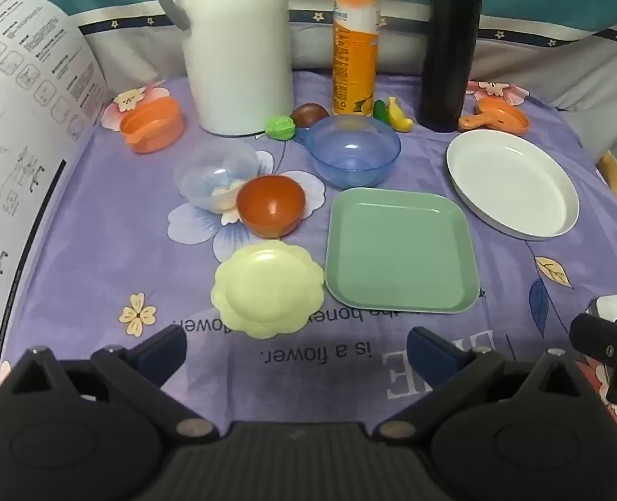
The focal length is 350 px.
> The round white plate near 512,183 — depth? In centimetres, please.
Close to 37.4 cm.
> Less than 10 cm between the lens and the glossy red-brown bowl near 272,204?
No
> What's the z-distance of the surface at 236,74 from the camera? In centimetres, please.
The depth is 36.8 cm.
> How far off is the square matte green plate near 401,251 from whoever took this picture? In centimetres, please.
About 32.0 cm.
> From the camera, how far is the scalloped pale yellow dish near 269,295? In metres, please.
Close to 0.290 m.
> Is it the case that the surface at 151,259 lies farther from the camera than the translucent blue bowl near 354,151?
No
